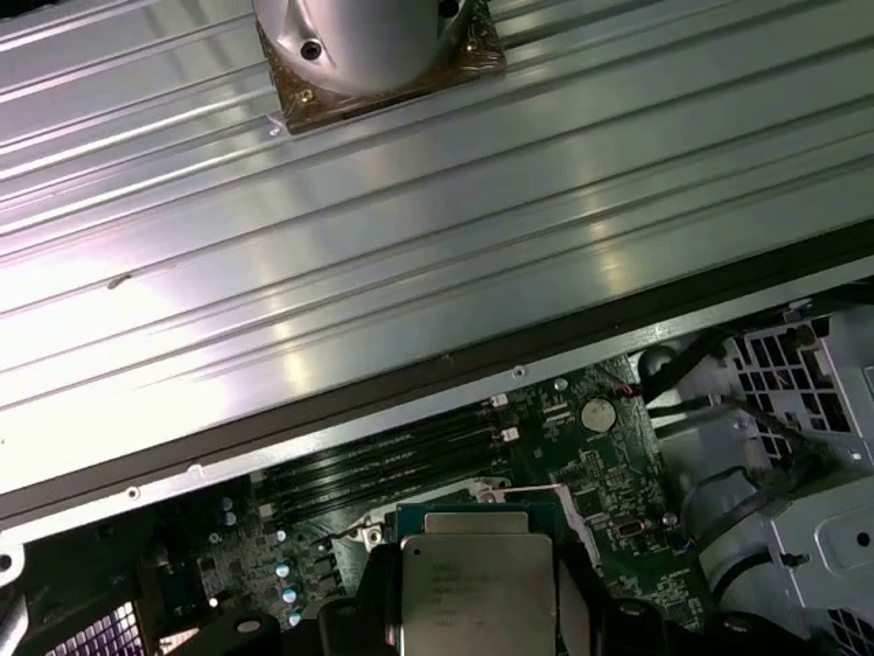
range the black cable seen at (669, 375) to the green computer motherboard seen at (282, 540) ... 25.7 cm
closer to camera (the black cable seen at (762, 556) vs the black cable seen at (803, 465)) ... the black cable seen at (803, 465)
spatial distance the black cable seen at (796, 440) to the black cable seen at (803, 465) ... 3.3 cm
